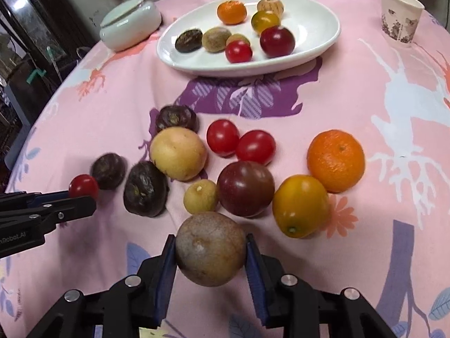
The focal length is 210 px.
> What's the minimum gripper opening that fits around the round brown fruit seen at (210, 239)? Give it in inches. Leave out the unit.
1.4
